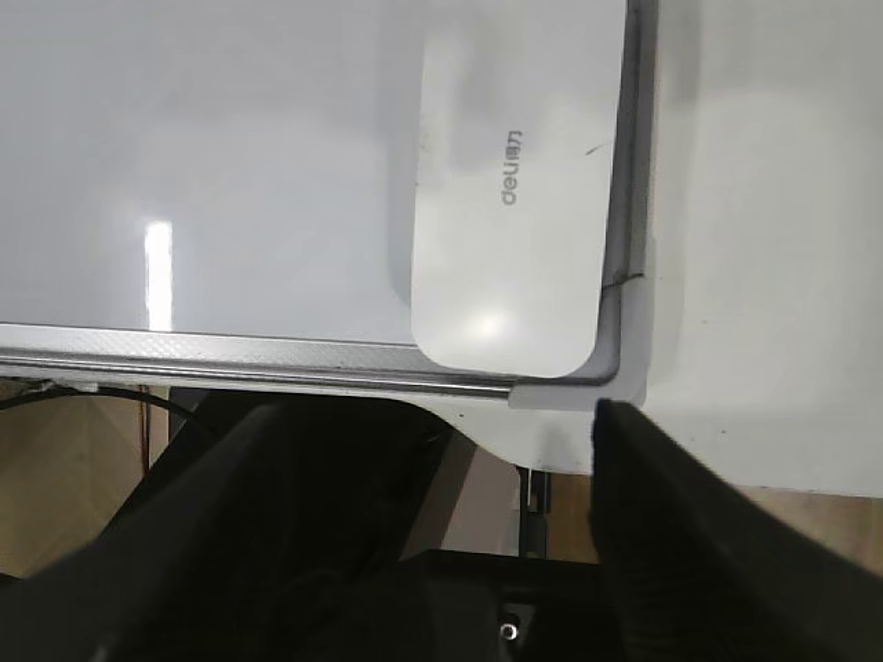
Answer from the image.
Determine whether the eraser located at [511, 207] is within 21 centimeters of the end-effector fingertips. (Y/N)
Y
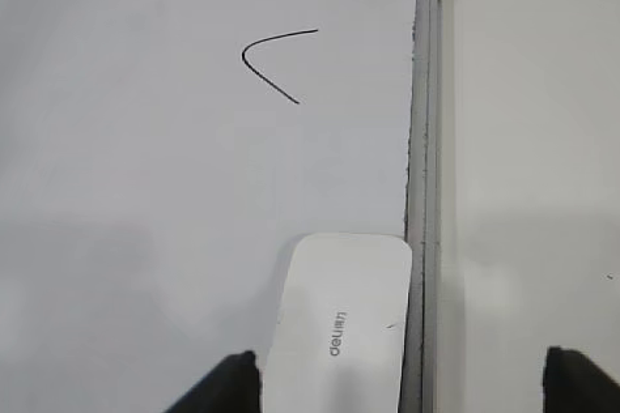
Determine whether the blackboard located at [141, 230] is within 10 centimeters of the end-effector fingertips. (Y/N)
N
